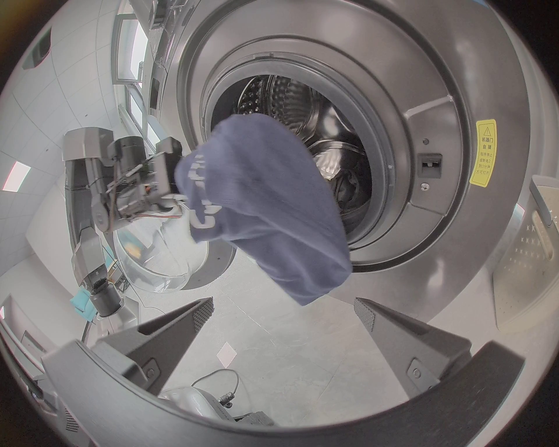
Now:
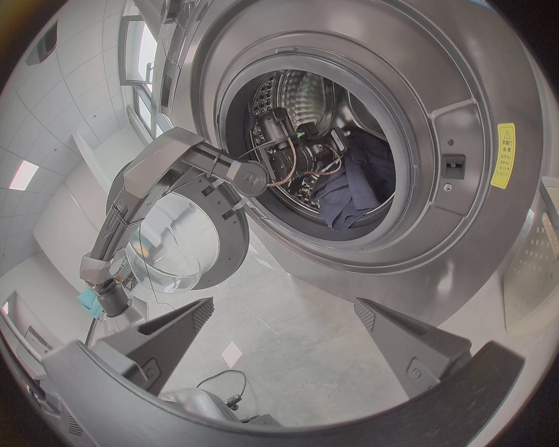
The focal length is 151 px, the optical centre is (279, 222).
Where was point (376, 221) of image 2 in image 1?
[358, 221]
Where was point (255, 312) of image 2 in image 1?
[246, 312]
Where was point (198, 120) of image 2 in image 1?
[185, 123]
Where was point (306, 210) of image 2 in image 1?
hidden
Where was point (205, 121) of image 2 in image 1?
[192, 123]
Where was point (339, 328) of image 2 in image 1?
[329, 325]
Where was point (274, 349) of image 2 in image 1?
[265, 347]
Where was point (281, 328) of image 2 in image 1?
[272, 326]
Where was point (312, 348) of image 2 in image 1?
[302, 345]
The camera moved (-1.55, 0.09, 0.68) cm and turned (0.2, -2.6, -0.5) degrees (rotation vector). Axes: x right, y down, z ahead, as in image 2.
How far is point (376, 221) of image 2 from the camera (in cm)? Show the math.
Same point in image 1: (358, 221)
Lens distortion: too large to triangulate
Estimated depth ≈ 22.6 cm
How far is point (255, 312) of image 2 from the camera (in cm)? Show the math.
Same point in image 1: (246, 312)
Lens distortion: too large to triangulate
Estimated depth ≈ 60.8 cm
